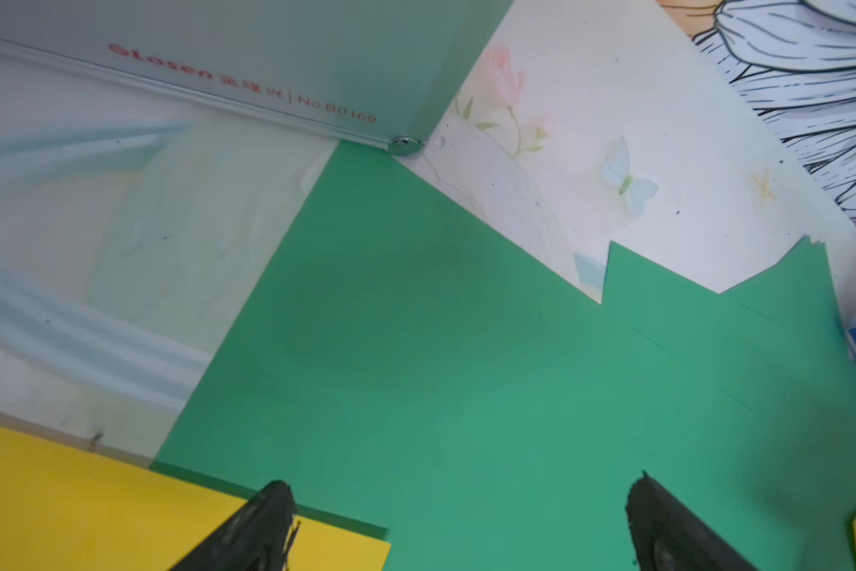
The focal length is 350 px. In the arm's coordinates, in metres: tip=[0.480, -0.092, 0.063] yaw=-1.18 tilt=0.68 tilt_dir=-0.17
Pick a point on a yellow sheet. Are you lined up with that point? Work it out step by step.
Yellow sheet: at (85, 523)
Where the gripper would land if lowered straight down: (416, 449)
Gap right in the image ~ -0.098 m
Gap up in the image ~ -0.007 m
Image right, in the arm's axes = (cos(yaw), sin(yaw)) = (cos(-1.18), sin(-1.18)) = (0.381, -0.925)
Image up, in the arm's axes = (-sin(yaw), cos(yaw)) = (0.925, 0.381)
Move = gap right * image right + gap up * image up = -0.098 * (0.381, -0.925) + (-0.007) * (0.925, 0.381) = (-0.044, 0.088) m
Target = tip + move = (0.480, -0.092) + (-0.044, 0.088) = (0.436, -0.004) m
Length of the move = sqrt((-0.044)**2 + 0.088**2) = 0.098 m
Lined up (within 0.02 m)? 0.098 >= 0.02, so no
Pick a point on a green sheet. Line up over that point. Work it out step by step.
Green sheet: at (461, 408)
Where the gripper would land if lowered straight down: (416, 449)
Gap right in the image ~ 0.020 m
Gap up in the image ~ 0.014 m
Image right, in the arm's axes = (cos(yaw), sin(yaw)) = (cos(-1.18), sin(-1.18)) = (0.381, -0.925)
Image up, in the arm's axes = (-sin(yaw), cos(yaw)) = (0.925, 0.381)
Move = gap right * image right + gap up * image up = 0.020 * (0.381, -0.925) + 0.014 * (0.925, 0.381) = (0.021, -0.013) m
Target = tip + move = (0.480, -0.092) + (0.021, -0.013) = (0.501, -0.105) m
Length of the move = sqrt(0.021**2 + (-0.013)**2) = 0.025 m
Lined up before the move (within 0.02 m)? 0.025 >= 0.02, so no
